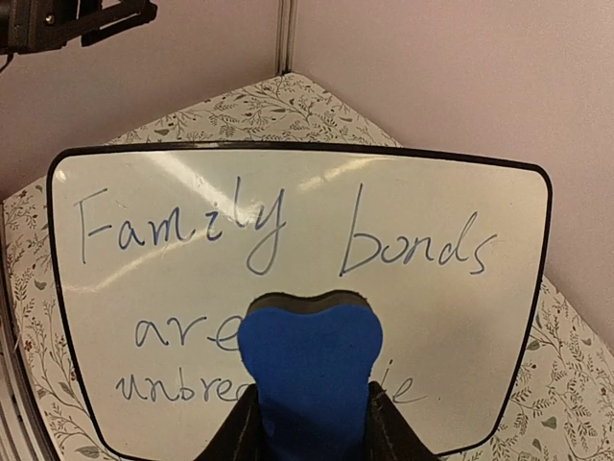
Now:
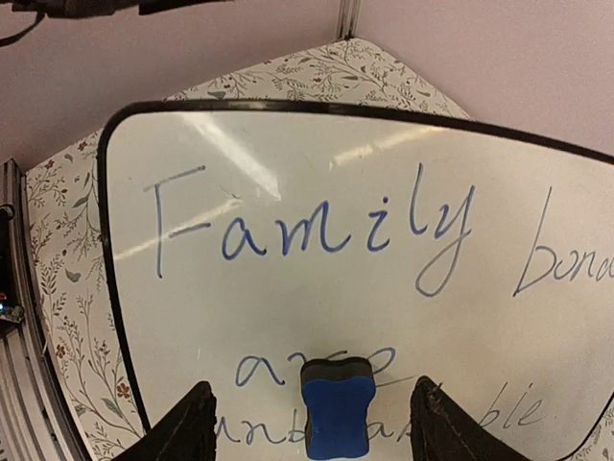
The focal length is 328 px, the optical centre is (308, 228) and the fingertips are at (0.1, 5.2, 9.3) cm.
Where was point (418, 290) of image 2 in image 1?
[250, 269]
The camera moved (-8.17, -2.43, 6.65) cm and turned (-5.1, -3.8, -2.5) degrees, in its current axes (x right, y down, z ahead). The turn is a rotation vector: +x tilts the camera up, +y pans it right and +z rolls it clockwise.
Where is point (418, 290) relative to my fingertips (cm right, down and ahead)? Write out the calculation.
In image 1: (250, 269)
Lens distortion: small
Without the rotation = (250, 269) rotated by (5.1, 3.8, 2.5) degrees = (271, 237)
Parallax in x = 271 − 418 = -147 px
Pixels from centre = 271 − 308 = -37 px
Depth = (focal length × move right − pixels from centre × move ahead) / parallax = (328 × (-8.17) − (-37) × 6.65) / (-147) = (-2679.76 − (-246.05)) / (-147) = -2433.71 / (-147) = 16.6 cm
Right of the camera ≈ 5.8 cm
Down from the camera ≈ 3.3 cm
From the fingertips = (right, down, depth) − fingertips = (5.8, 3.3, 16.6) − (0.1, 5.2, 9.3) = (5.7, -1.9, 7.3) cm
Would closing now pinch that exact spot? no
